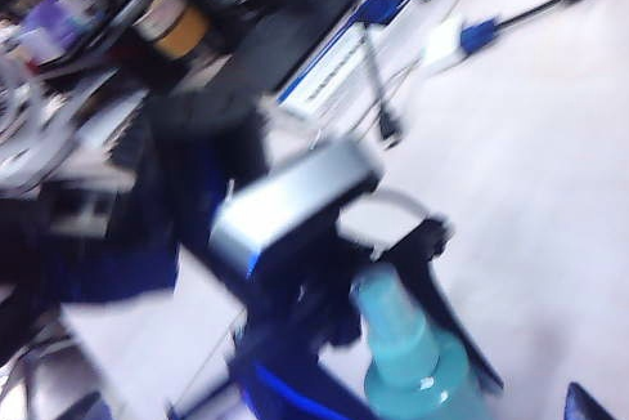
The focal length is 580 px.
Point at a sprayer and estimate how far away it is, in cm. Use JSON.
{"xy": [435, 402], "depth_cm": 24.1}
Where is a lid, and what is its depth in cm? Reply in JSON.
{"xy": [387, 305], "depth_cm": 23.8}
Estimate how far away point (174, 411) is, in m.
0.267
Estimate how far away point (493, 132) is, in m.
0.468
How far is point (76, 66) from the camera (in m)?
1.031
